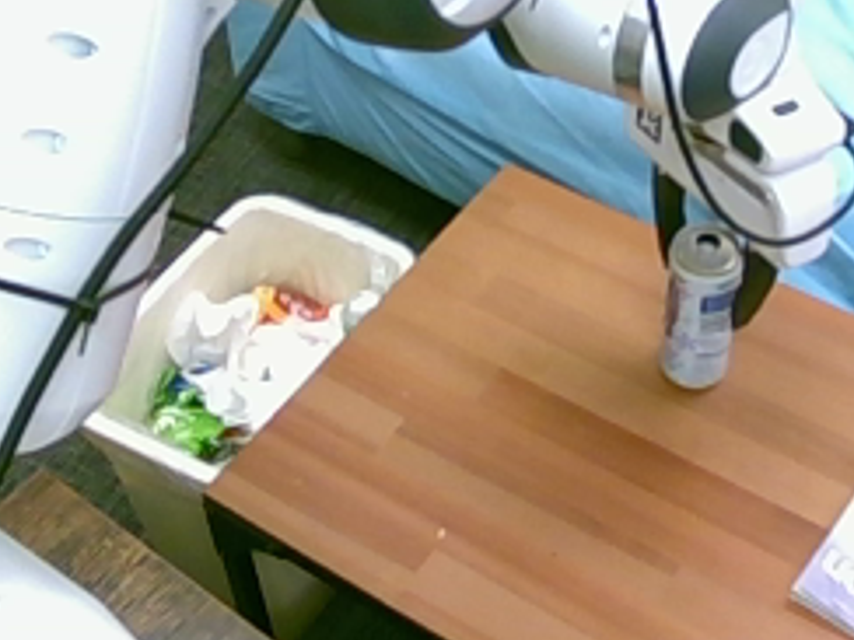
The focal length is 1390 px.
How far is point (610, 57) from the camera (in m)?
0.829
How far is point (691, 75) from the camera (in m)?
0.803
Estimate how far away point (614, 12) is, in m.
0.820
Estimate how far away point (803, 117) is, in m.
0.905
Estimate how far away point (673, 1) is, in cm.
80.4
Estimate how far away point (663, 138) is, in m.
1.028
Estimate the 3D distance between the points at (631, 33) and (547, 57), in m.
0.065
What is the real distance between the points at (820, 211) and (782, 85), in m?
0.087
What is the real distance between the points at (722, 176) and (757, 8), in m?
0.188
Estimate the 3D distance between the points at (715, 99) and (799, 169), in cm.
12.1
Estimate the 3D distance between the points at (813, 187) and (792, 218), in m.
0.025
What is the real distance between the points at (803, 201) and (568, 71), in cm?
18.2
